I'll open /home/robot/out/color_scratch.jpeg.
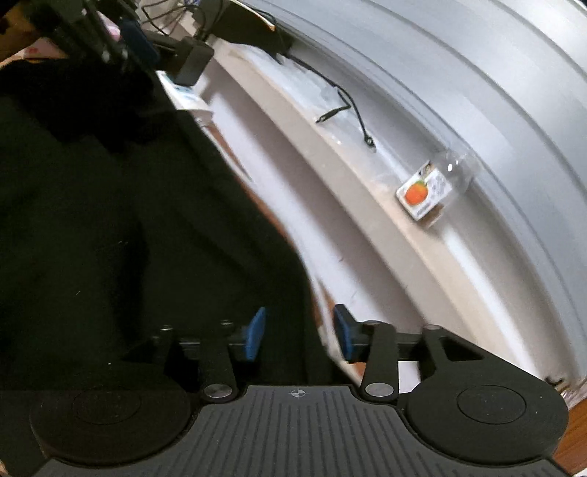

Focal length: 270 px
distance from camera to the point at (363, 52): 298mm
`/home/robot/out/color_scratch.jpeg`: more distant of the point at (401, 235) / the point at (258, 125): the point at (258, 125)
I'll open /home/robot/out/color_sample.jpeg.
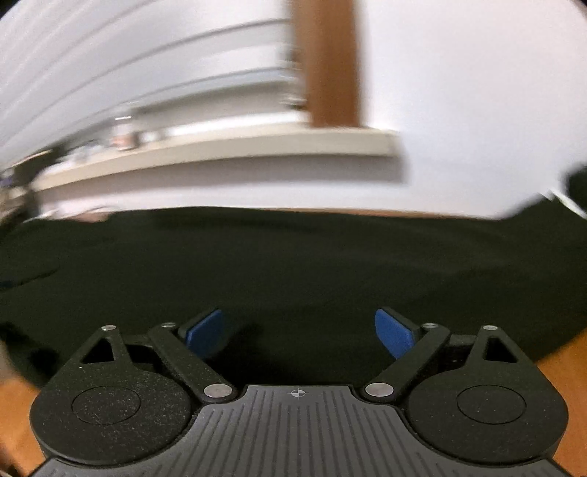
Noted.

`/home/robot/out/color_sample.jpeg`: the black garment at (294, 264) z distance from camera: 231mm
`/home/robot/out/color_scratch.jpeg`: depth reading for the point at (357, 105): 338mm
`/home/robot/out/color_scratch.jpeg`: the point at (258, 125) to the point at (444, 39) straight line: 272mm
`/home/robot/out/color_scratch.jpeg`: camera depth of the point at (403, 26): 258mm
